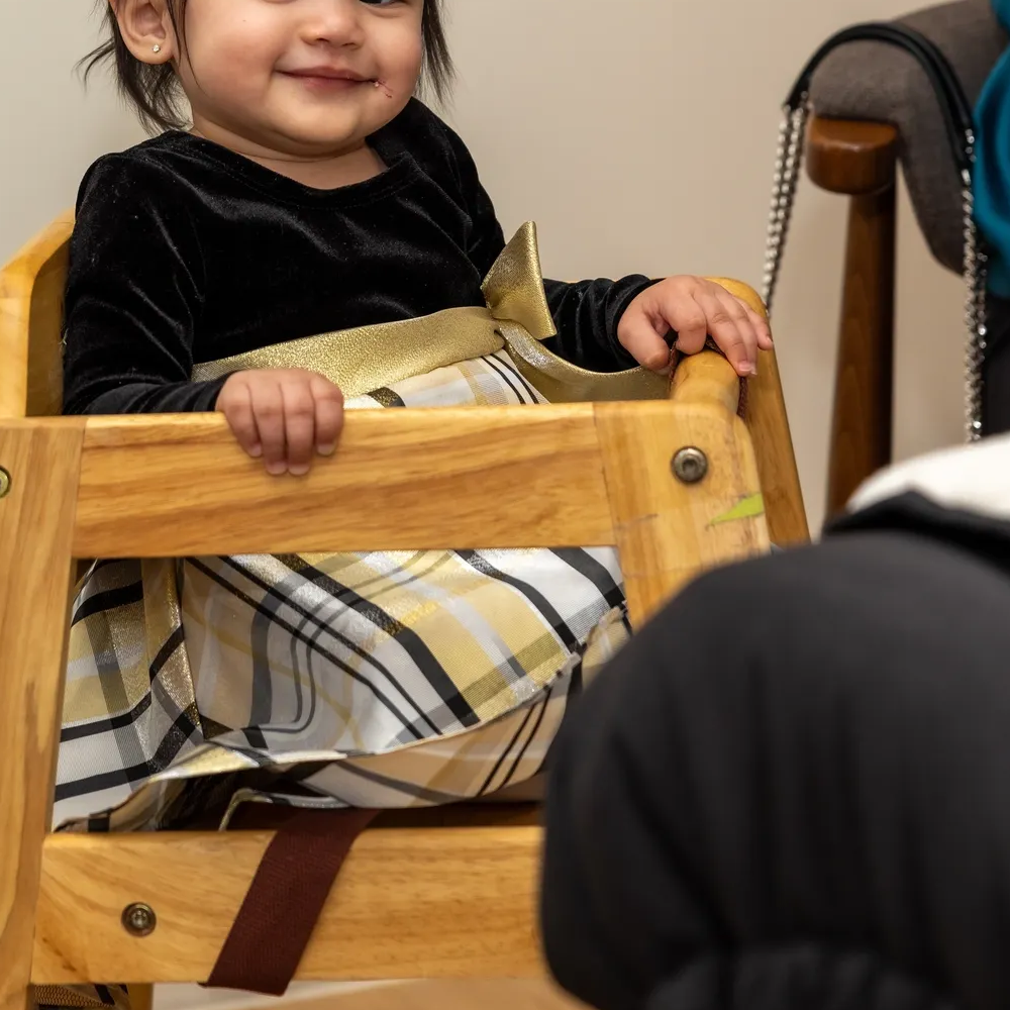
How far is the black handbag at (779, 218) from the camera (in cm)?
197.1
